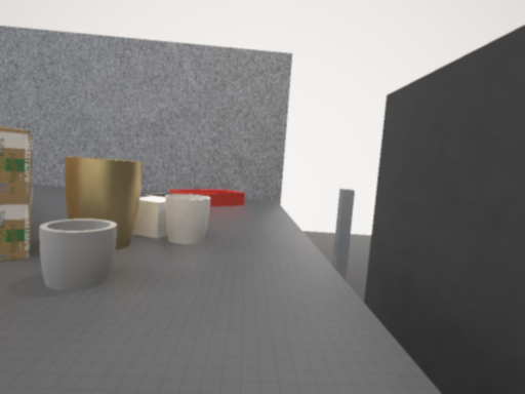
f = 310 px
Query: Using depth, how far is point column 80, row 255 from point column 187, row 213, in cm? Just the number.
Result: 16.2
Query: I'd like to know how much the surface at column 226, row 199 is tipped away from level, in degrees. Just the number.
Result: 90
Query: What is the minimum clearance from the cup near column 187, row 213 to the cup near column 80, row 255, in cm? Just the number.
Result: 11.2
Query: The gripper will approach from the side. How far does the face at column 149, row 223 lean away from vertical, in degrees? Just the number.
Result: 0
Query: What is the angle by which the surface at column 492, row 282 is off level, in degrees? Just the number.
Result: 90
